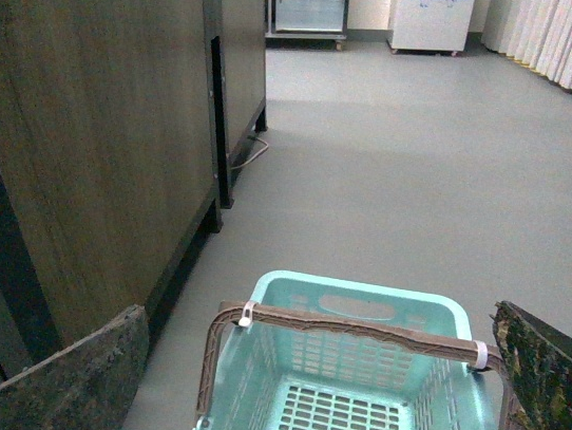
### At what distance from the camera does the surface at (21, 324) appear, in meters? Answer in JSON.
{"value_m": 0.351}

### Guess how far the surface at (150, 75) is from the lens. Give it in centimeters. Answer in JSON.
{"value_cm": 62.3}

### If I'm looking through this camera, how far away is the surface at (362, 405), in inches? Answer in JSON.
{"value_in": 25.2}

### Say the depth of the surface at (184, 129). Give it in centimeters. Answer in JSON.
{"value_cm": 78.5}

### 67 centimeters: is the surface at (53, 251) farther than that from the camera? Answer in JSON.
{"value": false}

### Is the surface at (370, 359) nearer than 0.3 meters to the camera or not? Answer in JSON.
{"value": false}

